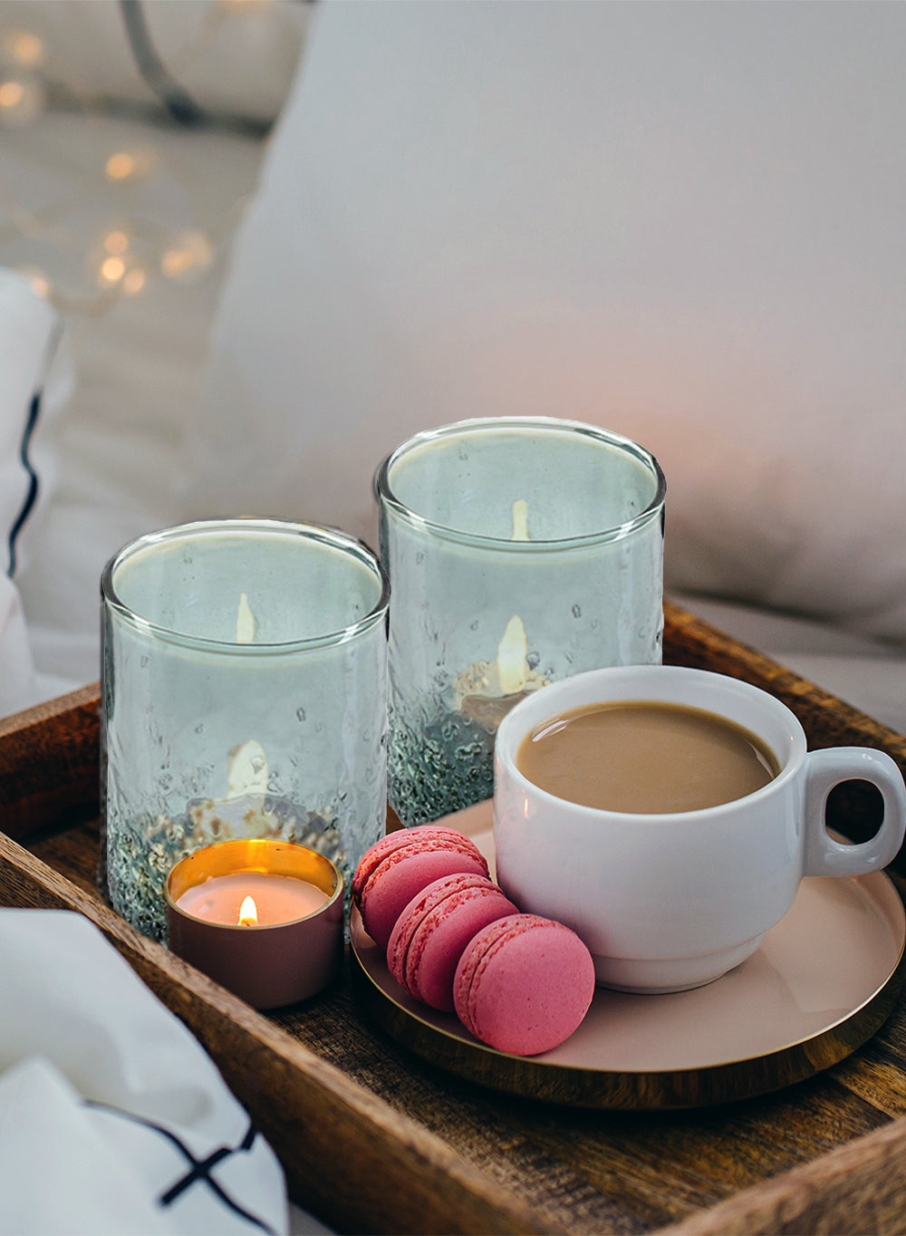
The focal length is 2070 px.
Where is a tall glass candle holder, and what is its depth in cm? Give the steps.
Pixel: (238, 701)
Edge pixels: (161, 938), (287, 526)
Apparent span = sqrt((287 - 161)^2 + (938 - 526)^2) = 431 px
Actual span ≈ 12.2 cm
Distance = focal length * actual span / apparent span = 2070 * 12.2 / 431 = 58.6 cm
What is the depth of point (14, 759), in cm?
65.5
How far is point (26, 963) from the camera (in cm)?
51.0
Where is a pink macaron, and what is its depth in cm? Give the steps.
Pixel: (525, 984)
Edge pixels: (468, 1029), (580, 940)
Apparent span = sqrt((580 - 468)^2 + (1029 - 940)^2) = 143 px
Actual span ≈ 3.6 cm
Distance = focal length * actual span / apparent span = 2070 * 3.6 / 143 = 52.1 cm
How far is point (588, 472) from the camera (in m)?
0.666
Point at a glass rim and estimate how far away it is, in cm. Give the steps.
Pixel: (248, 526)
Edge pixels: (101, 581), (390, 586)
Apparent span = sqrt((390 - 101)^2 + (586 - 581)^2) = 289 px
Actual span ≈ 8.3 cm
Distance = focal length * actual span / apparent span = 2070 * 8.3 / 289 = 59.4 cm
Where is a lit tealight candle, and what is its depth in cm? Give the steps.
Pixel: (258, 919)
Edge pixels: (168, 876), (340, 956)
Apparent span = sqrt((340 - 168)^2 + (956 - 876)^2) = 190 px
Actual span ≈ 5.2 cm
Distance = focal length * actual span / apparent span = 2070 * 5.2 / 190 = 56.7 cm
